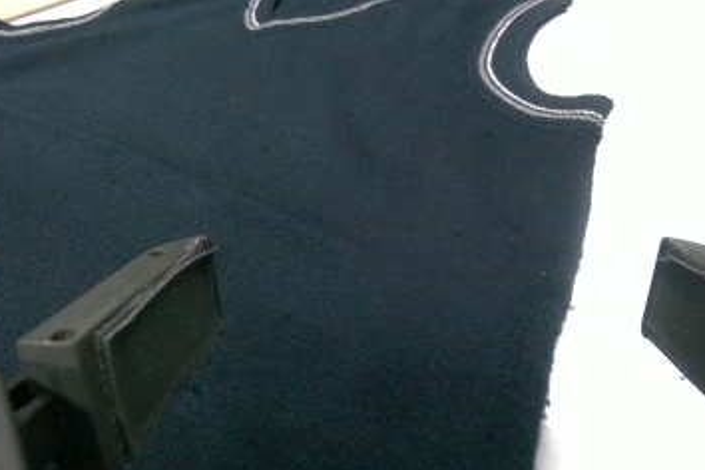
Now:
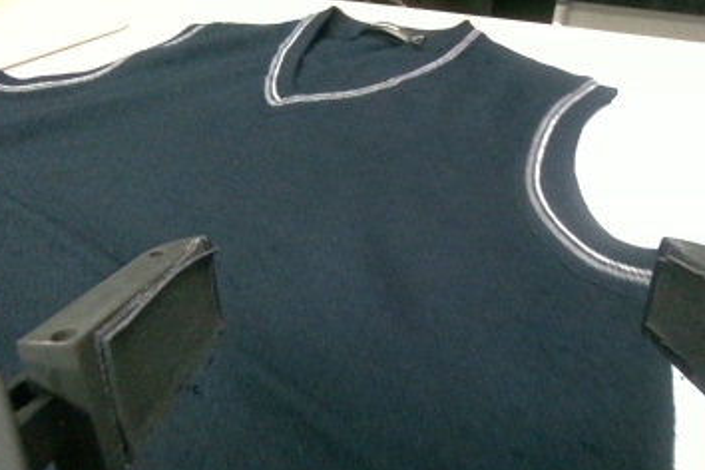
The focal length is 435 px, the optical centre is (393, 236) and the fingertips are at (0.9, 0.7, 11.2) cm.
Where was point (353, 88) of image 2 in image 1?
[327, 13]
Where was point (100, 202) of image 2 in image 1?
[100, 107]
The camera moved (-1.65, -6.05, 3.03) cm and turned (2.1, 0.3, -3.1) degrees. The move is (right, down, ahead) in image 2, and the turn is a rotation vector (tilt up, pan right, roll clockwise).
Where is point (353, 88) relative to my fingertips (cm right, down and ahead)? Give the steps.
Same point in image 1: (327, 13)
Lens distortion: small
With the camera's turn undone = (327, 13) rotated by (-2.1, -0.3, 3.1) degrees = (337, 29)
Disparity in y = 29 - 88 = -59 px
Pixels from centre = 29 - 236 = -207 px
Depth = (focal length * move down - pixels from centre * move ahead) / disparity = (435 * (-6.05) - (-207) * 3.03) / (-59) = (-2631.75 - (-627.21)) / (-59) = -2004.54 / (-59) = 34.0 cm
Right of the camera = (x - centre x) * depth / focal length = (353 - 393) * 34.0 / 435 = -3.1 cm
Down from the camera = (y - centre y) * depth / focal length = (88 - 236) * 34.0 / 435 = -11.6 cm
Offset = (right, down, depth) - fingertips = (-3.1, -11.6, 34.0) - (0.9, 0.7, 11.2) = (-4.0, -12.3, 22.8) cm
Between the fingers? no
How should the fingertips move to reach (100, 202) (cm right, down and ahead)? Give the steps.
Same point in image 1: (100, 107)
Lens distortion: small
With the camera's turn undone = (100, 107) rotated by (-2.1, -0.3, 3.1) degrees = (107, 108)
Disparity in y = 108 - 202 = -94 px
Pixels from centre = 108 - 236 = -128 px
Depth = (focal length * move down - pixels from centre * move ahead) / disparity = (435 * (-6.05) - (-128) * 3.03) / (-94) = (-2631.75 - (-387.84)) / (-94) = -2243.91 / (-94) = 23.9 cm
Right of the camera ~ -16.3 cm
Down from the camera ~ -1.9 cm
Offset = (right, down, depth) - fingertips = (-16.3, -1.9, 23.9) - (0.9, 0.7, 11.2) = (-17.2, -2.6, 12.7) cm
Between the fingers? no
